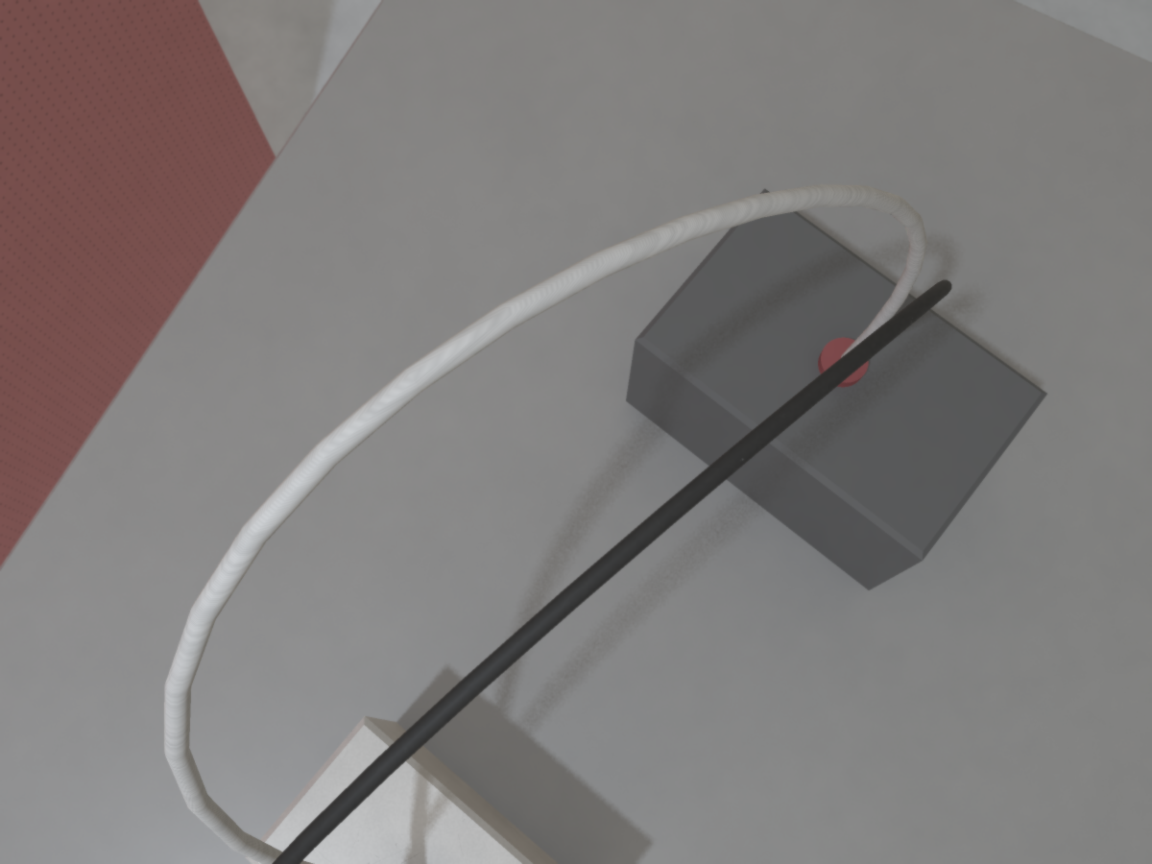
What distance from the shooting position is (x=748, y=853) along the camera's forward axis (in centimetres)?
44.1

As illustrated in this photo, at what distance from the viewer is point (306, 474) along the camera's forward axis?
18.0cm

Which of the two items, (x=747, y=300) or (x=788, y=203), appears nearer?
(x=788, y=203)

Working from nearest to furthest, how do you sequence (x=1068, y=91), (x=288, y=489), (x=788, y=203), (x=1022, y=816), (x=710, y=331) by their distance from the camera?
(x=288, y=489)
(x=788, y=203)
(x=710, y=331)
(x=1022, y=816)
(x=1068, y=91)

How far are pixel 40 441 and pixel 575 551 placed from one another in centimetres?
82.7

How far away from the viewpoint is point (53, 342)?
1064 mm

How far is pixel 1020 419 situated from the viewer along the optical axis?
0.40 meters

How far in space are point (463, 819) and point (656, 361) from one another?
0.541 ft

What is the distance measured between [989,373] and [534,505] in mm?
179

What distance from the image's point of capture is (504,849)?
1.216 feet

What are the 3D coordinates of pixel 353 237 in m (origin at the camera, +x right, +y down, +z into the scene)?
(-0.094, -0.083, 0.505)

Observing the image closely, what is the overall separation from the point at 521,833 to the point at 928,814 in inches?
5.98

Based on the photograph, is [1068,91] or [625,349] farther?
[1068,91]

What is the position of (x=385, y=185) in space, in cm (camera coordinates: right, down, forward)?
(-8.2, -10.6, 51.1)

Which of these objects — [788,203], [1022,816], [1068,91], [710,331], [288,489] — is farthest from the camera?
[1068,91]

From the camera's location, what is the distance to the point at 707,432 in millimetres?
443

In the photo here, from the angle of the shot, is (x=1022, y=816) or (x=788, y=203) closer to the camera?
(x=788, y=203)

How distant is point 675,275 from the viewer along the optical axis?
501 mm

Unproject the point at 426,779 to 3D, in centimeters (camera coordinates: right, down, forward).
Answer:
(-4.7, 11.0, 37.6)

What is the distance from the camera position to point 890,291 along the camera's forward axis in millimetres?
416

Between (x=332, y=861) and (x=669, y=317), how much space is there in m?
0.21

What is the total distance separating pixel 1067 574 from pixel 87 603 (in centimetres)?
38.4

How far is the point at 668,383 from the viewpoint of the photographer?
0.43m
